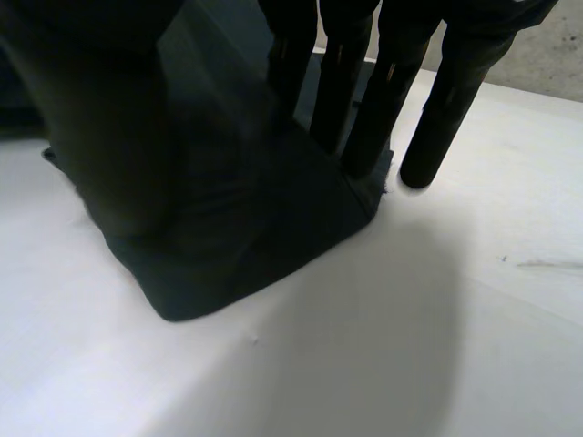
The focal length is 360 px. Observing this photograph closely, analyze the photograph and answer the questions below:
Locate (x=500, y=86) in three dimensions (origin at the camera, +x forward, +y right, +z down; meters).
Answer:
(0.566, 0.338, -0.206)

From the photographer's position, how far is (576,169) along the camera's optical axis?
255 millimetres

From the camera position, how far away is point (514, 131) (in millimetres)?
324

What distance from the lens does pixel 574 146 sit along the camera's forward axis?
1.007 feet

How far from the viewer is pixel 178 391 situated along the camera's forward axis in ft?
0.415

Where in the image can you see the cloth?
[247,228]

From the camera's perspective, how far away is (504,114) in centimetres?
38.2

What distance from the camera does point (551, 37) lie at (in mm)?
509

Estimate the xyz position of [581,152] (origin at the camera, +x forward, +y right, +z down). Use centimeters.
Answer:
(29.2, 24.1, -5.2)

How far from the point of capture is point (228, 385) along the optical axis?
12.8cm

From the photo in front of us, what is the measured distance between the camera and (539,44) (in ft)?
1.702
